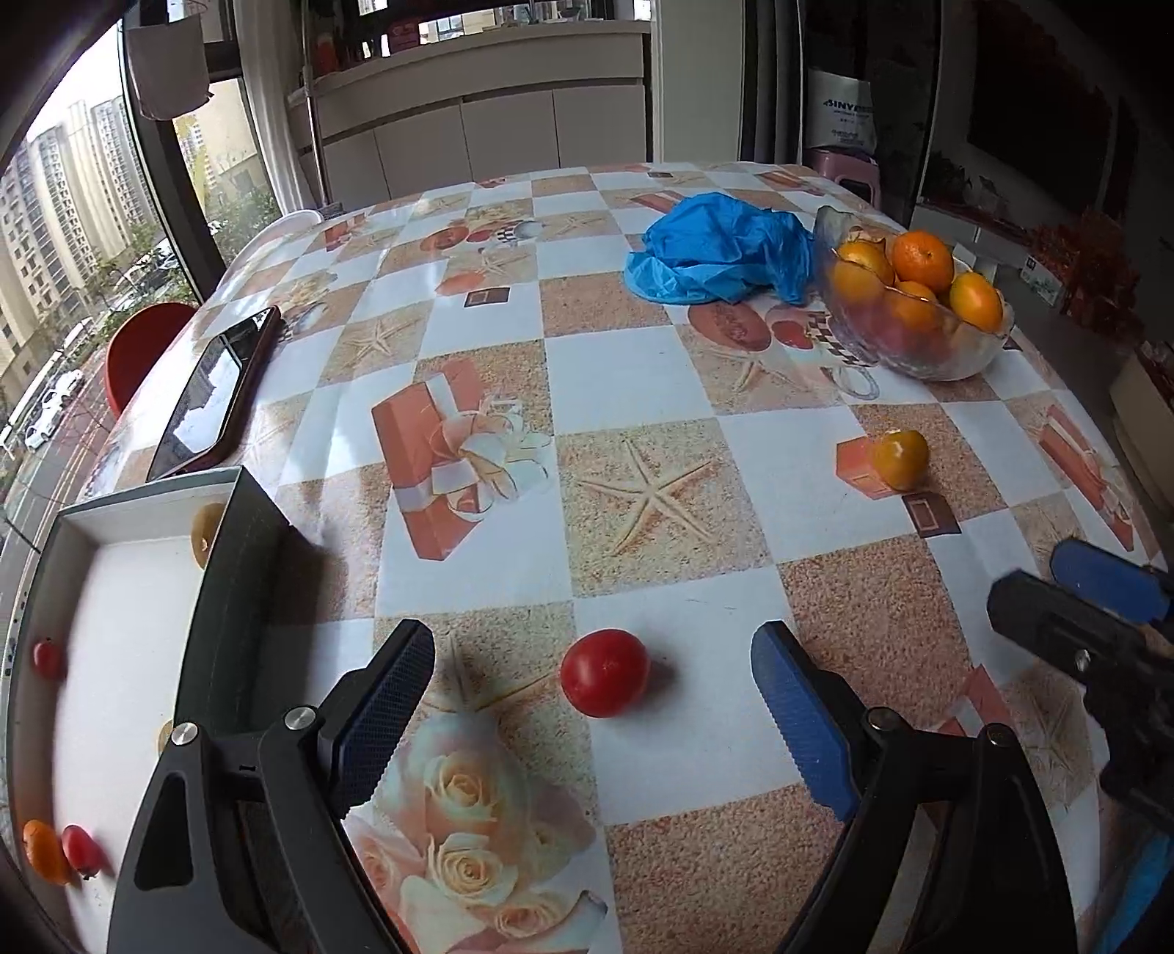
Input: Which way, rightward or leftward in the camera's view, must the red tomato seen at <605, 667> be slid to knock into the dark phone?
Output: leftward
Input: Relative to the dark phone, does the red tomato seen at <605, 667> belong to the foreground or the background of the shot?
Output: the foreground
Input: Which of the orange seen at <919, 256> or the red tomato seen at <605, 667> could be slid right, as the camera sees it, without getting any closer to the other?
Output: the orange
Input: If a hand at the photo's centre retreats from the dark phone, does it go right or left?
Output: right
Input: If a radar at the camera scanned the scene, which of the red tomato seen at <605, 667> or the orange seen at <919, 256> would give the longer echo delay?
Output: the orange
